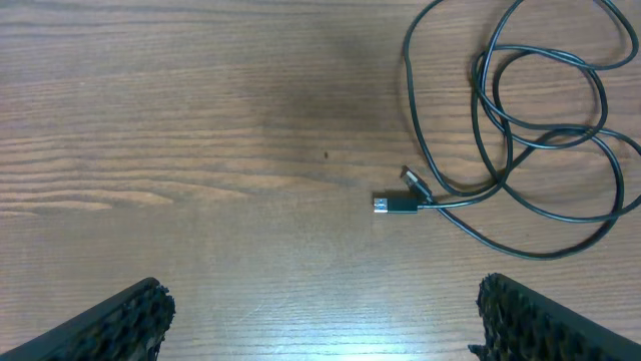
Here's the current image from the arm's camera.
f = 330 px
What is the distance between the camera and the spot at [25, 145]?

326 millimetres

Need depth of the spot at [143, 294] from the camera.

84 millimetres

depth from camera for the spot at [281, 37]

342 millimetres

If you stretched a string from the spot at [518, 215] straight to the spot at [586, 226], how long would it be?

64 millimetres

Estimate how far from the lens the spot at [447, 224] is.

305 millimetres

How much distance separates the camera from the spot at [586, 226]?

303 millimetres

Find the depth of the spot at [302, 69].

335 millimetres

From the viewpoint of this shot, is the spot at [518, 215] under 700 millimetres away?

yes

